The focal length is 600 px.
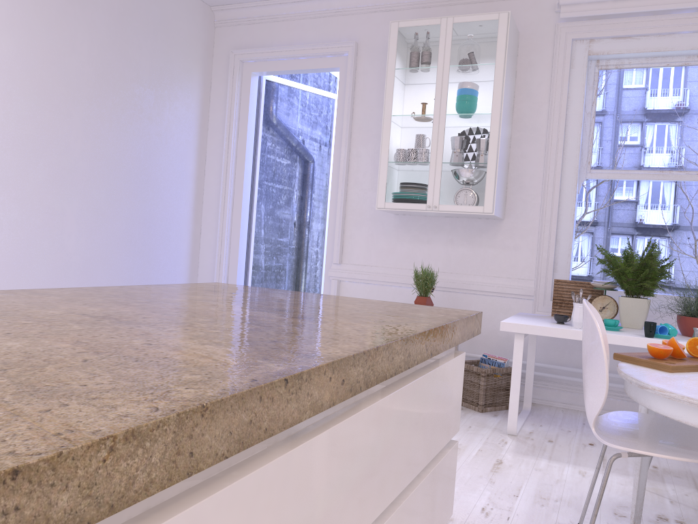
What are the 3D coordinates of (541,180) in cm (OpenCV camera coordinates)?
(132, -56, 416)

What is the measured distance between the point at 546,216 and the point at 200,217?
2.89 meters

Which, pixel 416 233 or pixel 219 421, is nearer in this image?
pixel 219 421

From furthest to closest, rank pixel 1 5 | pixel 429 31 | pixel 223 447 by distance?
1. pixel 429 31
2. pixel 1 5
3. pixel 223 447

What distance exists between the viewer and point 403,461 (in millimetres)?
806

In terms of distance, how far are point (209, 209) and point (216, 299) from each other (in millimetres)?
4346

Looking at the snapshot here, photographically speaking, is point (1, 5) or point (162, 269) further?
point (162, 269)

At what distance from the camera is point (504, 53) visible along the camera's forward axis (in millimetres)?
3880

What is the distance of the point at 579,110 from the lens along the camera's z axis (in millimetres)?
4102

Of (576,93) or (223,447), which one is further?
(576,93)

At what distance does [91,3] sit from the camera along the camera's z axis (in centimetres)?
405

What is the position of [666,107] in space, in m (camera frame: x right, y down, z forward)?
(2.10, -1.02, 3.99)

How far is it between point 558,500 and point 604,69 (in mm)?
2984

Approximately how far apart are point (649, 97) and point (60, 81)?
386 cm

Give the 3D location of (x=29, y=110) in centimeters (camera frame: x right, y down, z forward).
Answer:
(-195, -92, 369)

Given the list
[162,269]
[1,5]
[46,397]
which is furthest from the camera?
[162,269]

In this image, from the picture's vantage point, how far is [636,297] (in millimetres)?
3516

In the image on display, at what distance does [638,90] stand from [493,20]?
3.59 ft

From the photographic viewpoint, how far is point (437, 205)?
4.04m

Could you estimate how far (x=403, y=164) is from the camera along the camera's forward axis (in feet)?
13.6

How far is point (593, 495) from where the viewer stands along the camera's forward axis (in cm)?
252

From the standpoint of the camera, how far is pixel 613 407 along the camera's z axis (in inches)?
155

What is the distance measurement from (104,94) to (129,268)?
1.26 metres
